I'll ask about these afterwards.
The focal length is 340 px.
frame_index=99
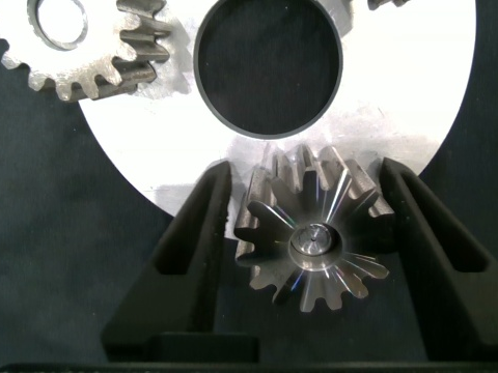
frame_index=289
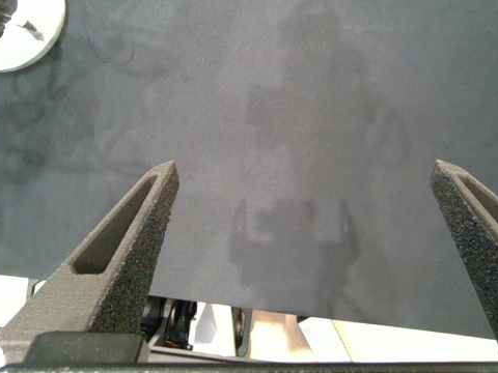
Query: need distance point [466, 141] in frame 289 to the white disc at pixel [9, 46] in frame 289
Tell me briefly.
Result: ~476 millimetres
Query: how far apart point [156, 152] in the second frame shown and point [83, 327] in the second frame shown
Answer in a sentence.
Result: It comes to 299 millimetres.
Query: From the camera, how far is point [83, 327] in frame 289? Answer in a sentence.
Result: Its depth is about 67 millimetres.
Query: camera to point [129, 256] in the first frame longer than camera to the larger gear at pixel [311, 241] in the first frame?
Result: yes
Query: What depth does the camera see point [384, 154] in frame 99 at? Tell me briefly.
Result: About 117 millimetres.
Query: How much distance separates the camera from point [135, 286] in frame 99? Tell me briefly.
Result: About 76 millimetres from the camera.
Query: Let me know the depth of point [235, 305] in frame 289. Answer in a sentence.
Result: That's 345 millimetres.
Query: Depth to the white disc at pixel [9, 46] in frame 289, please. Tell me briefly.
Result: Close to 363 millimetres.
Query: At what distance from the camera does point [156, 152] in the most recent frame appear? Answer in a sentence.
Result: I'd estimate 353 millimetres.
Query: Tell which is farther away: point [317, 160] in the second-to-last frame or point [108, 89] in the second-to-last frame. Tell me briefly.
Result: Farther: point [317, 160] in the second-to-last frame
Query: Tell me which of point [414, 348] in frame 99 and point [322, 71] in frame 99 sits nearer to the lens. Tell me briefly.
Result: Point [322, 71] in frame 99, by the look of it.
